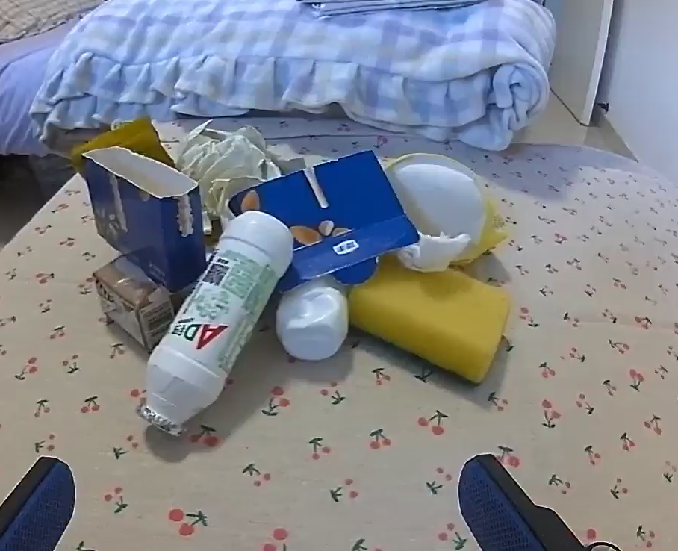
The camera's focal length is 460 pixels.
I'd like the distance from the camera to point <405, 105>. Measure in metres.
about 0.453 m
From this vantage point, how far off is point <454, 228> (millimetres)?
about 304 mm
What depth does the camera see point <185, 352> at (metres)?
about 0.195 m
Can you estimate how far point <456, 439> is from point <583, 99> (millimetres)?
about 2202 mm
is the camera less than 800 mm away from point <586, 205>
yes
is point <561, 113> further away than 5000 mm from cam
no
